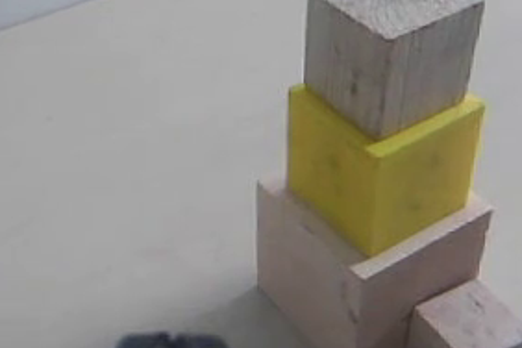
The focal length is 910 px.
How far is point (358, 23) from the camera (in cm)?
32.4
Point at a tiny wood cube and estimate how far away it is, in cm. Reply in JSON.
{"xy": [467, 345], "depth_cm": 38.8}
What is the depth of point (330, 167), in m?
0.369
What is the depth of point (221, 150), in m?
0.543
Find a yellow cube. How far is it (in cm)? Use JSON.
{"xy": [389, 187], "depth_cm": 35.3}
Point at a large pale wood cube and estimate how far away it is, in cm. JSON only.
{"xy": [348, 302], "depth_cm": 38.4}
